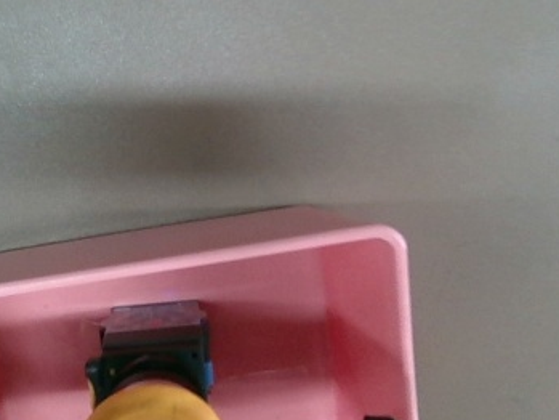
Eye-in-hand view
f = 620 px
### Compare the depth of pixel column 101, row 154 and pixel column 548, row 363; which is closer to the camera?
pixel column 101, row 154

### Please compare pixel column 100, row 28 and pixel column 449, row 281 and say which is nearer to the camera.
pixel column 100, row 28

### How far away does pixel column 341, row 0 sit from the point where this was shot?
8.6 in

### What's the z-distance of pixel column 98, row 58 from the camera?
8.1 in

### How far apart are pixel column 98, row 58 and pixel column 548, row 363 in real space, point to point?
8.4 in

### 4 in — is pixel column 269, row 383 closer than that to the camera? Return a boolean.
false

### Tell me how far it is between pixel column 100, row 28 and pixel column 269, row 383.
5.7 in

